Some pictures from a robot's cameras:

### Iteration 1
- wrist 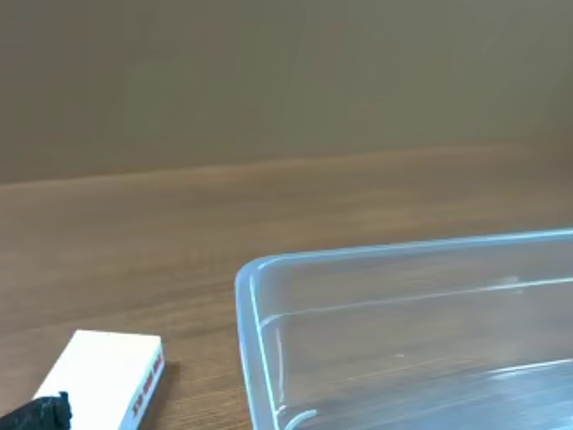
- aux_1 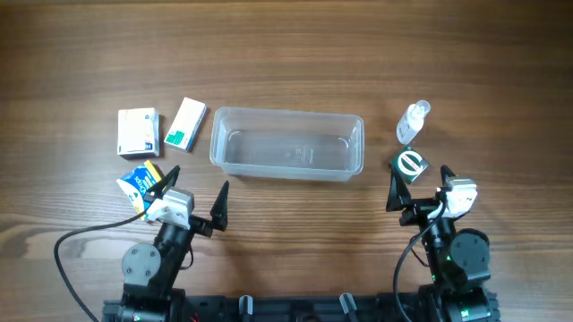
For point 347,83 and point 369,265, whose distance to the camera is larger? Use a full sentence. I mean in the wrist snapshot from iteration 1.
Comparing how far point 347,83 and point 369,265 are from the camera, the farther is point 347,83.

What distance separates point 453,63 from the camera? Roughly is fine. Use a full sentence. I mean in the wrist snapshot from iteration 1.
Looking through the camera, point 453,63 is about 63 centimetres away.


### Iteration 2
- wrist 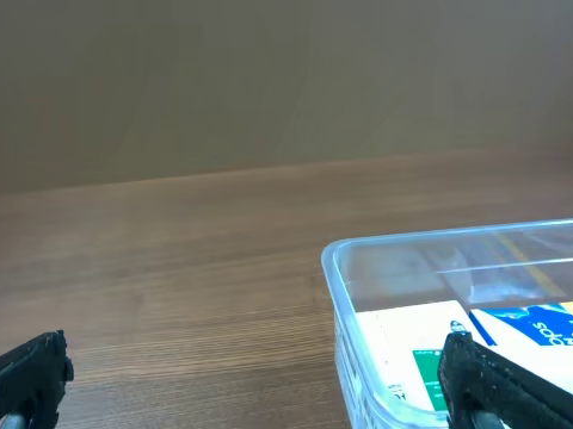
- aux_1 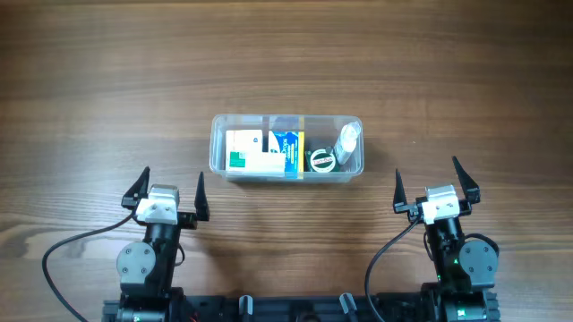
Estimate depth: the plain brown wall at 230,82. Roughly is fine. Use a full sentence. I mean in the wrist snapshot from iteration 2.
The depth of the plain brown wall at 230,82 is 55 centimetres.

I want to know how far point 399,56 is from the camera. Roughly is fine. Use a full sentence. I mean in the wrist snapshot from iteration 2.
The distance from the camera to point 399,56 is 57 centimetres.

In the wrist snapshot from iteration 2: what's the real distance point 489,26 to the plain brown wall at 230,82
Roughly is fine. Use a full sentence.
A string stretched from point 489,26 to the plain brown wall at 230,82 would measure 37 centimetres.

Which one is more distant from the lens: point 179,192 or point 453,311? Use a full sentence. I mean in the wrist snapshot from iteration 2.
Ranking point 179,192 and point 453,311 by depth, the farther comes out as point 179,192.

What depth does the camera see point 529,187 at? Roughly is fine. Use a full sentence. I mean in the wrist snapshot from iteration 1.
The distance between the lens and point 529,187 is 59 centimetres.

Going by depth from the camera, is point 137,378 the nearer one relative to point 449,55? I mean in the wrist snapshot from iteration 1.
Yep

